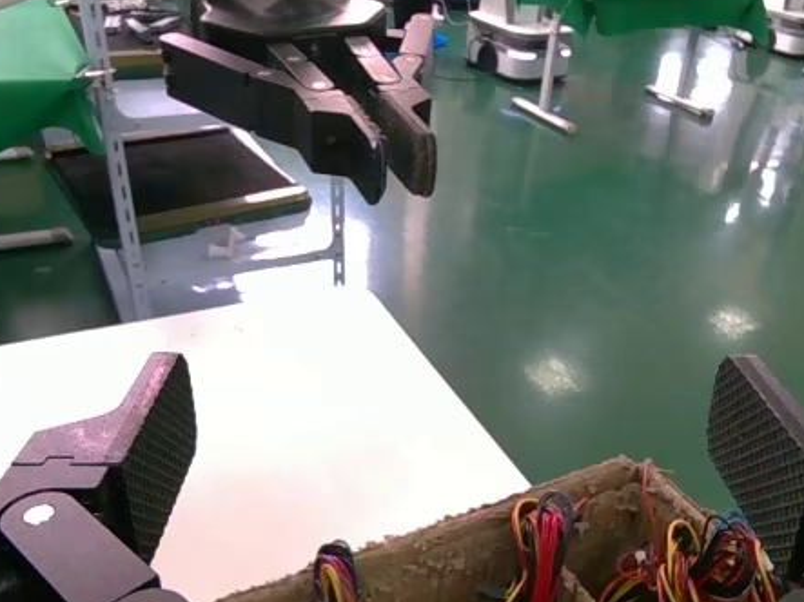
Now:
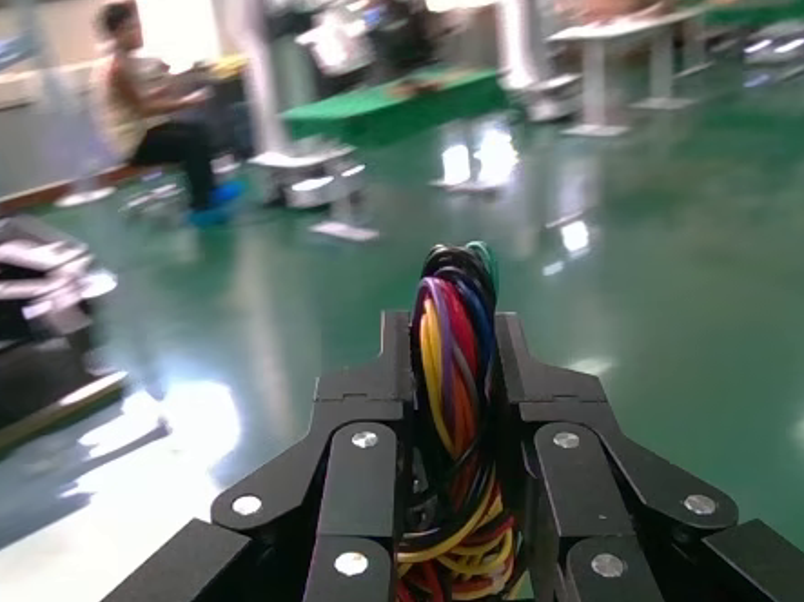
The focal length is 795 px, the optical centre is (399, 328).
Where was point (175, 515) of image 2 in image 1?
[354, 333]
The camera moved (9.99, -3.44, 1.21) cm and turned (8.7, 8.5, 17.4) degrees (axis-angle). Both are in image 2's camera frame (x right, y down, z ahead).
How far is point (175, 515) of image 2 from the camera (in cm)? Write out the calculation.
Match in image 1: (354, 333)
Lens distortion: small
With the camera's turn undone = (354, 333) rotated by (-8.7, -8.5, -17.4) degrees = (256, 486)
Shift in x = 256 − 175 = 81 px
Pixels from centre = 256 − 399 = -143 px
Depth = (focal length × move right − pixels from centre × move ahead) / shift = (795 × 9.99 − (-143) × 1.21) / 81 = (7942.05 − (-173.03)) / 81 = 8115.08 / 81 = 100.2 cm
